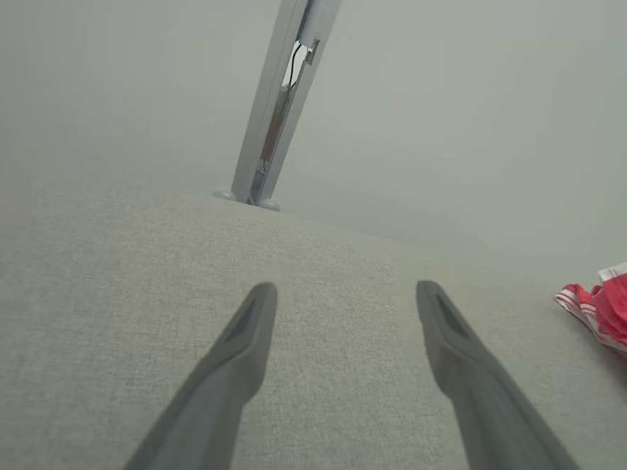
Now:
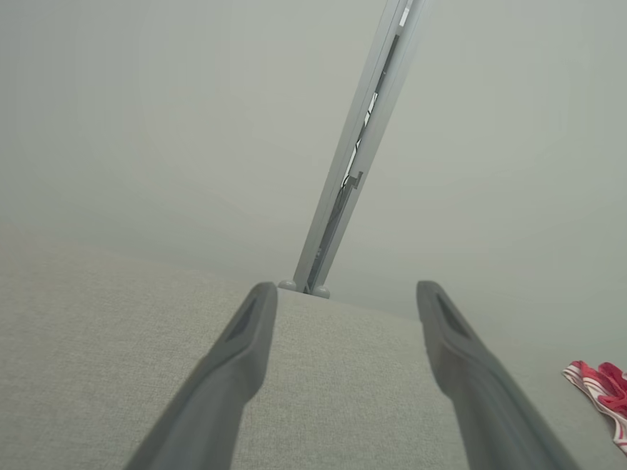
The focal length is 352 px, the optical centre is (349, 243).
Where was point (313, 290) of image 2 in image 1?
[258, 203]
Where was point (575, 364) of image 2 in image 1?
[569, 288]
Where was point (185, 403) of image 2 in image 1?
on the gripper
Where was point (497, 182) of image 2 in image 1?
[488, 71]
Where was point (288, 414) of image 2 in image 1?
hidden
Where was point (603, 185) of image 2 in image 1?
[603, 85]
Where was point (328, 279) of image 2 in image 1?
[276, 191]
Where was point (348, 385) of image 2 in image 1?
[303, 336]
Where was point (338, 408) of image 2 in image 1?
[286, 379]
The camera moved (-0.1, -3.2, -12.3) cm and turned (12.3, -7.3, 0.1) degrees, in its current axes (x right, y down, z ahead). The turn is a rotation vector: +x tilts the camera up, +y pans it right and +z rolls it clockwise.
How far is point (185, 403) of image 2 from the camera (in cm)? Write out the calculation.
Same point in image 1: it moves with the camera, so can't triangulate
Depth by eye ≈ 6.4 cm
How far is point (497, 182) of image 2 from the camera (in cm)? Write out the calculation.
Same point in image 1: (488, 71)
Lens distortion: small
With the camera's turn undone = (488, 71) rotated by (-12.3, 7.3, -0.1) degrees = (529, 150)
Shift in x = 529 − 497 = 32 px
Pixels from centre = 529 − 349 = 180 px
Depth = (focal length × move right − pixels from centre × move ahead) ÷ shift = (352 × (-0.1) − 180 × (-12.3)) ÷ 32 = (-35.2 − (-2214)) ÷ 32 = 2178.8 ÷ 32 = 68.1 cm
